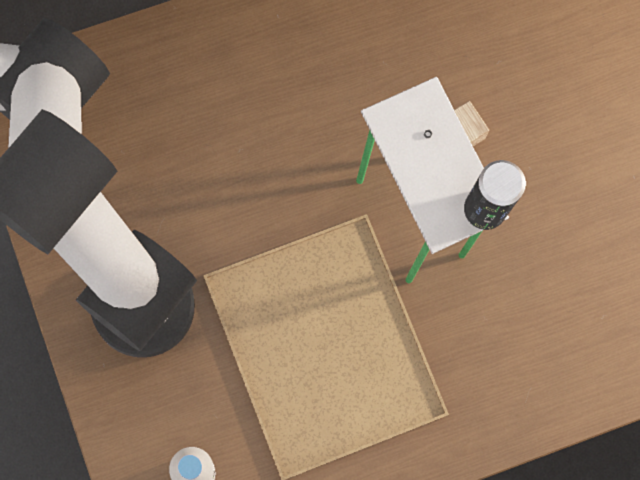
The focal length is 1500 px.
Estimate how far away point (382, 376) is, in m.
2.06
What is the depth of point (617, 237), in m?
2.12
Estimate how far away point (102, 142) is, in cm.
212.1
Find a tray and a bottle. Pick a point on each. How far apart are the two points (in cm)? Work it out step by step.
Tray: pixel (325, 347), depth: about 206.9 cm
Bottle: pixel (192, 465), depth: about 188.7 cm
Offset in the image plane: about 21.6 cm
Depth offset = 206.9 - 188.7 = 18.2 cm
Distance = sqrt(offset in the image plane^2 + depth offset^2) = sqrt(21.6^2 + 18.2^2) = 28.2 cm
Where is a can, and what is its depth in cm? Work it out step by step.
Position in the image: (494, 194)
Opposite edges: (475, 182), (512, 207)
Apparent span = sqrt((512 - 475)^2 + (207 - 182)^2) = 45 px
Real span: about 5.0 cm
Depth = focal length * real span / apparent span = 1500 * 5.0 / 45 = 166.7 cm
